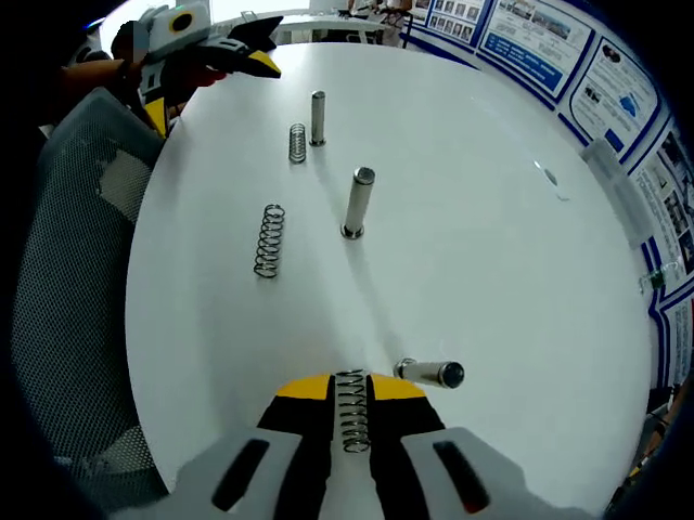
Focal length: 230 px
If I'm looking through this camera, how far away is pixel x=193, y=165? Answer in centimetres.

17.8 centimetres

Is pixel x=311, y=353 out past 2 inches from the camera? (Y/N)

Y

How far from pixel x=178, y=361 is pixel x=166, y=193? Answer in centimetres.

16.0 centimetres

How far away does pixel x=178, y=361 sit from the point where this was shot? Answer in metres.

0.111 metres

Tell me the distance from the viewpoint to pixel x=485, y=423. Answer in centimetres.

11.7 centimetres

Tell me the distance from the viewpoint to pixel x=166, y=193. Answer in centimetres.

16.2 centimetres

